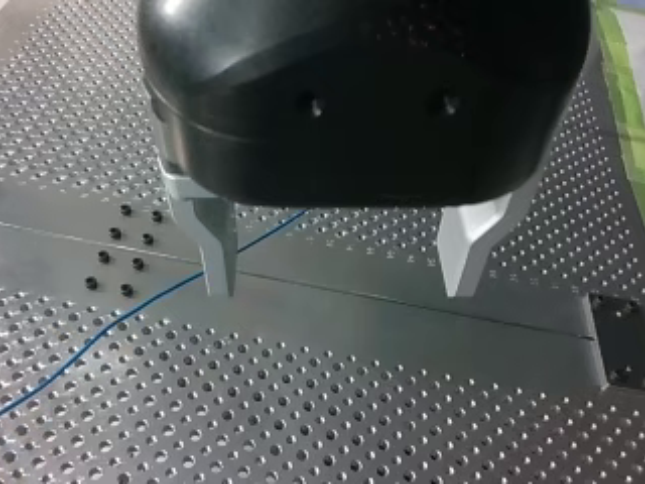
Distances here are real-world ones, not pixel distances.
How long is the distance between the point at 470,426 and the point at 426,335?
85mm

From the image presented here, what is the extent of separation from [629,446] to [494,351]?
12.4cm

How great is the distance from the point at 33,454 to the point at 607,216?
600mm

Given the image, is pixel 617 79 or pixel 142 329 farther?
pixel 617 79

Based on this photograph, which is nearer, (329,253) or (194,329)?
(194,329)

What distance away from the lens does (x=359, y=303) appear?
0.548 metres

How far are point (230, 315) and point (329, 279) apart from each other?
10.0 centimetres

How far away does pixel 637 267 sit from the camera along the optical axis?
0.637m

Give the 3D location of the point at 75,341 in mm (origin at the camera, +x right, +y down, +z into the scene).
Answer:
(-196, 79, 476)

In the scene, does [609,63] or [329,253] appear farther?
[609,63]

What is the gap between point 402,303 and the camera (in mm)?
557

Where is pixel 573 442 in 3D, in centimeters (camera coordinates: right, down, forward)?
(19.8, 15.9, 49.1)

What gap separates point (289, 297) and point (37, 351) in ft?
0.686

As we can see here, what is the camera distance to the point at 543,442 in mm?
486

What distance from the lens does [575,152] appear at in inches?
29.58

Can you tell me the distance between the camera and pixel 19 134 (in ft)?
2.036

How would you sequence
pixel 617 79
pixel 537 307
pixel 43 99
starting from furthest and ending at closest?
pixel 617 79 > pixel 43 99 > pixel 537 307

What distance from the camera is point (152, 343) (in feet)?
1.599

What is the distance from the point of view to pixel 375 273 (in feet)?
1.889

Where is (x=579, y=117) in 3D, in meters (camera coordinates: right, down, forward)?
(0.325, -0.157, 0.802)

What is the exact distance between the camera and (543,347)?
54.9cm

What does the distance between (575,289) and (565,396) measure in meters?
0.124

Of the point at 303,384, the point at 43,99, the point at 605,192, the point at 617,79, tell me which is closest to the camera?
the point at 303,384
